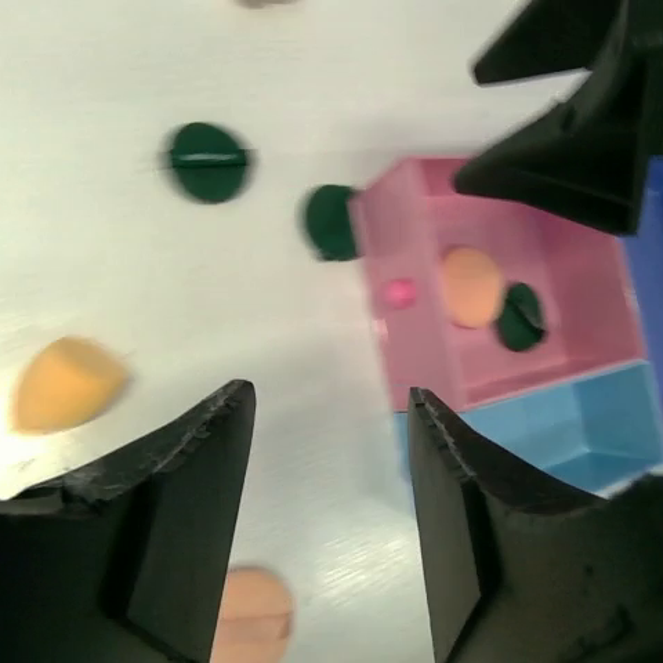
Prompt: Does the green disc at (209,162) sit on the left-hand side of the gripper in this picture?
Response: Yep

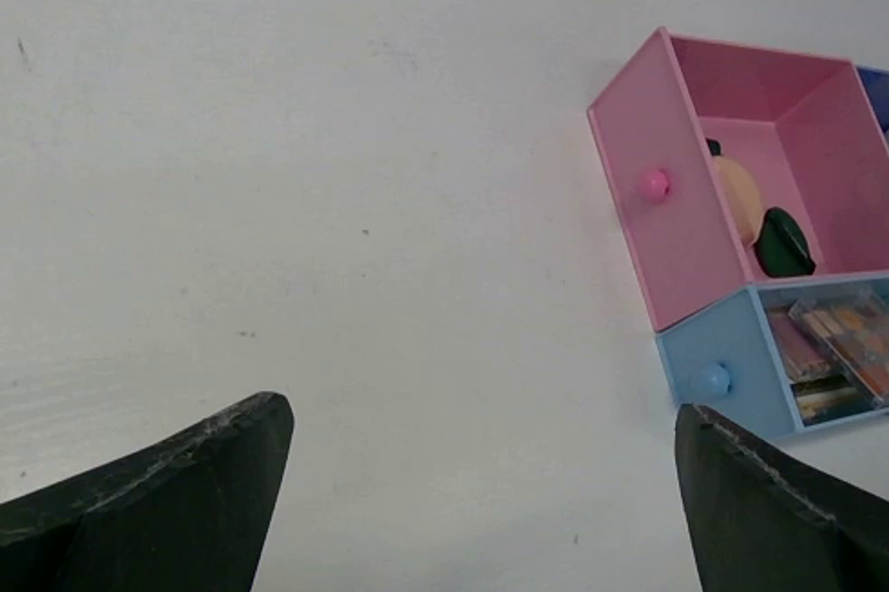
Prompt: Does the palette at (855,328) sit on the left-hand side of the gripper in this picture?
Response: Nope

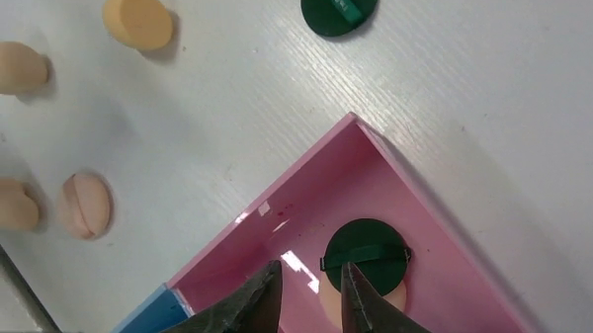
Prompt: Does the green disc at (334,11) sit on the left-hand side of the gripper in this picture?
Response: Nope

